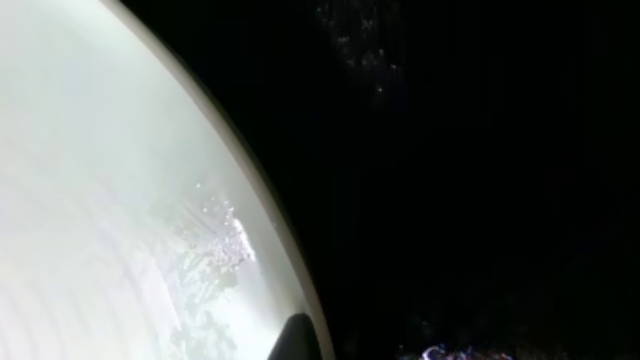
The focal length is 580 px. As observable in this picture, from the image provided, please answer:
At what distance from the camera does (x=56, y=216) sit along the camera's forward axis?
11.4cm

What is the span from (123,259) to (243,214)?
28 mm

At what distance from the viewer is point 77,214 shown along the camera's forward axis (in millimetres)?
112

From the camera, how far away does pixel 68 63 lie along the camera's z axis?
10.2 centimetres

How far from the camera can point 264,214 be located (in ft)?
0.334

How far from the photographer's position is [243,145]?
101mm

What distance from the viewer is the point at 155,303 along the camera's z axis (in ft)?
0.373

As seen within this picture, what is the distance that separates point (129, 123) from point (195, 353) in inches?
1.83

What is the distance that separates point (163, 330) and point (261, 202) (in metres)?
0.036

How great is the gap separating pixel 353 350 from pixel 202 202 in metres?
0.038

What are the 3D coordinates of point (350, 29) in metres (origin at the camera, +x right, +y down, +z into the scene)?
(0.005, -0.024, 0.089)

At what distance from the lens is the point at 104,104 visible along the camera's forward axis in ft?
0.336

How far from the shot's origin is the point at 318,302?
0.102 meters

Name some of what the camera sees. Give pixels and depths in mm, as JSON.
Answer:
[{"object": "tray", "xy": [607, 93], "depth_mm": 83}]

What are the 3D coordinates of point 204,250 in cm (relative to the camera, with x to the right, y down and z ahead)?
(-2.1, 1.3, 10.7)
